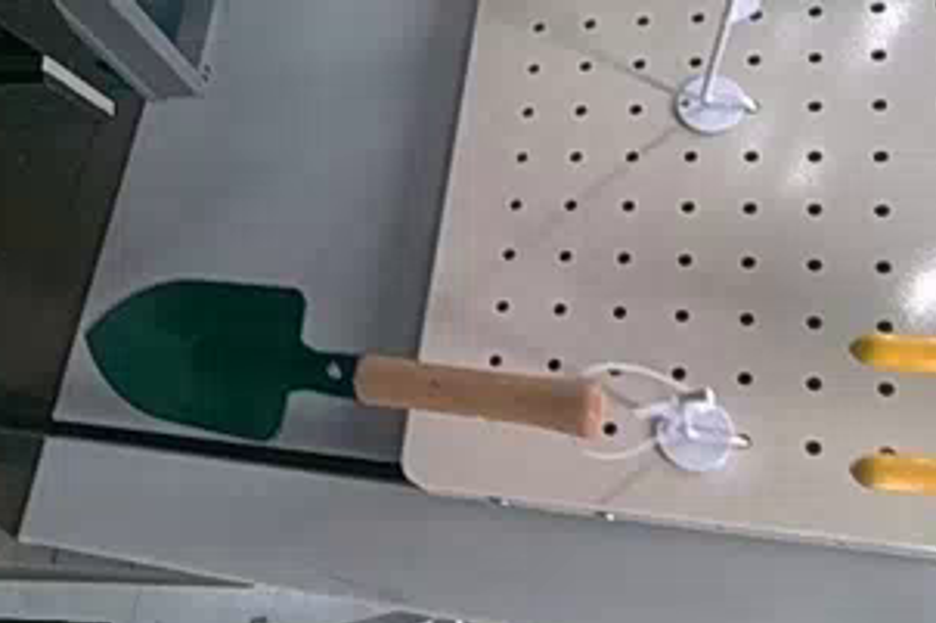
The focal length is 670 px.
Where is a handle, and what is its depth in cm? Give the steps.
Location: (553, 404)
Edge pixels: (358, 375), (603, 411)
Size in pixels = sqrt((603 - 358)^2 + (411 - 375)^2) = 248 px
True size: about 8.8 cm
Distance = focal length * true size / size in pixels = 670 * 8.8 / 248 = 23.8 cm
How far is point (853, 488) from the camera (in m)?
0.283
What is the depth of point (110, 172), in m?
0.473
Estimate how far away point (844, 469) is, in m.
0.286
